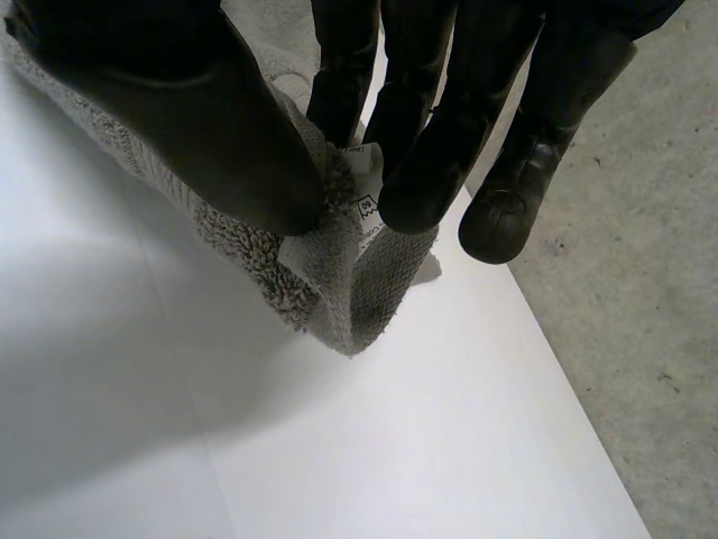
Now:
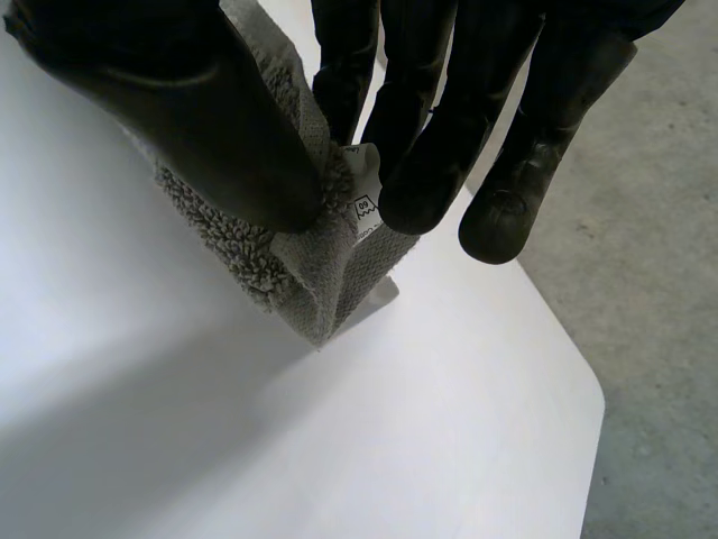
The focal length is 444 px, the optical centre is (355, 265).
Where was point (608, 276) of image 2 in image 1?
[695, 443]
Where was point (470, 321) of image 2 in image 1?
[545, 487]
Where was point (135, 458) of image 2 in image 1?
out of view
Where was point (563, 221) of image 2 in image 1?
[642, 365]
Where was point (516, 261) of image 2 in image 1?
[577, 400]
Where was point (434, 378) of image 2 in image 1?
out of view
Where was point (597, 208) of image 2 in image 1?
[688, 358]
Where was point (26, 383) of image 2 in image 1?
out of view
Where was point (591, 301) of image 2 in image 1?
[669, 469]
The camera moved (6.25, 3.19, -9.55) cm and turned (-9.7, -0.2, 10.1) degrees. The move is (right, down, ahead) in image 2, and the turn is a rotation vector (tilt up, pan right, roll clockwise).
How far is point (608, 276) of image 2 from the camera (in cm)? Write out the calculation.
Same point in image 1: (695, 443)
Lens distortion: small
Without the rotation = (695, 443) rotated by (9.7, 0.2, -10.1) degrees = (702, 302)
Disparity in x = 702 − 608 = 94 px
Pixels from centre = 702 − 355 = 347 px
Depth = (focal length × move right − pixels from centre × move ahead) / disparity = (444 × 6.25 − 347 × (-9.55)) / 94 = (2775 − (-3313.85)) / 94 = 6088.85 / 94 = 64.8 cm
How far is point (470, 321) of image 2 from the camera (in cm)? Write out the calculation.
Same point in image 1: (545, 487)
Lens distortion: small
Without the rotation = (545, 487) rotated by (9.7, 0.2, -10.1) degrees = (563, 366)
Disparity in x = 563 − 470 = 93 px
Pixels from centre = 563 − 355 = 208 px
Depth = (focal length × move right − pixels from centre × move ahead) / disparity = (444 × 6.25 − 208 × (-9.55)) / 93 = (2775 − (-1986.4)) / 93 = 4761.4 / 93 = 51.2 cm
